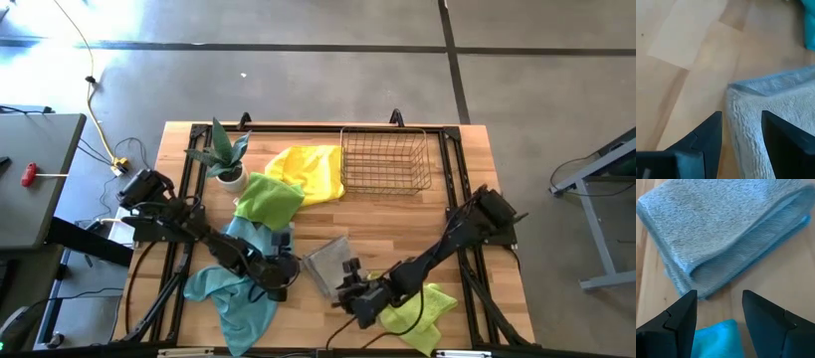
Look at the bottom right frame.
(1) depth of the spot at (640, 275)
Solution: About 17.1cm from the camera.
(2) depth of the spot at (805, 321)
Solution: About 6.9cm from the camera.
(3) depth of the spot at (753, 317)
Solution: About 8.9cm from the camera.
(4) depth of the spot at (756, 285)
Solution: About 15.2cm from the camera.
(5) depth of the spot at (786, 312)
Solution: About 7.6cm from the camera.
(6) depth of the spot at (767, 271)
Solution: About 15.7cm from the camera.
